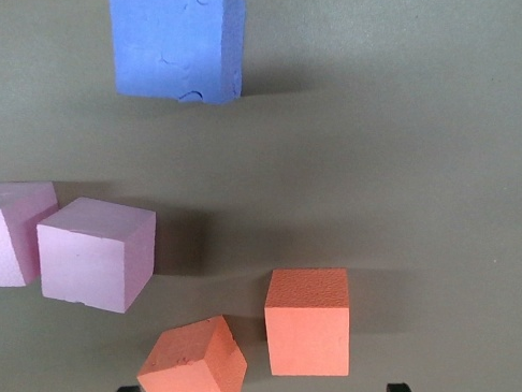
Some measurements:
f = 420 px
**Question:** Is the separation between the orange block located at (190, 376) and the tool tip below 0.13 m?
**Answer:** no

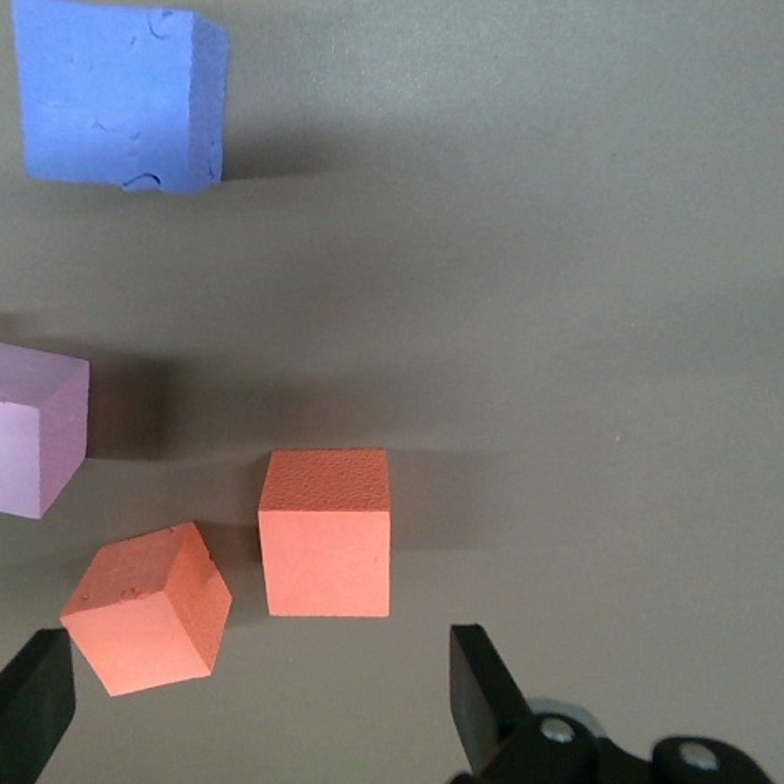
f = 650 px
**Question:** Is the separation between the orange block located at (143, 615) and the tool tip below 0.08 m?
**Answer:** no

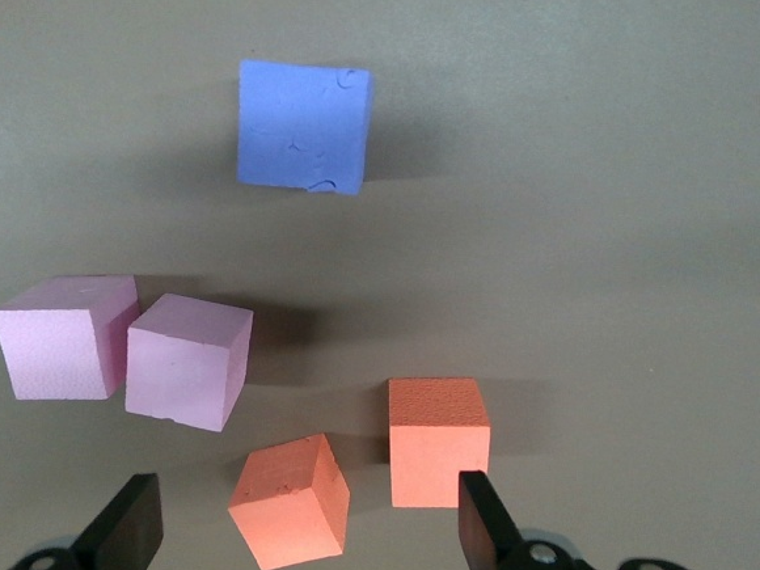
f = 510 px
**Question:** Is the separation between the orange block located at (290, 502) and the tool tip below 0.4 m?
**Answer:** yes

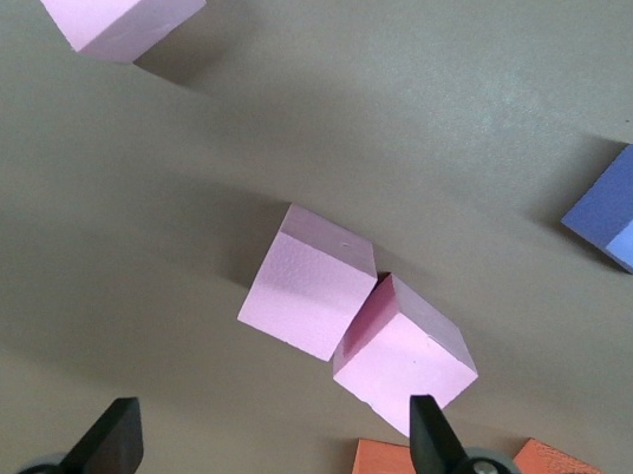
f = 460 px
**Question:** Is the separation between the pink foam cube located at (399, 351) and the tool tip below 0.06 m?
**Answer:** no

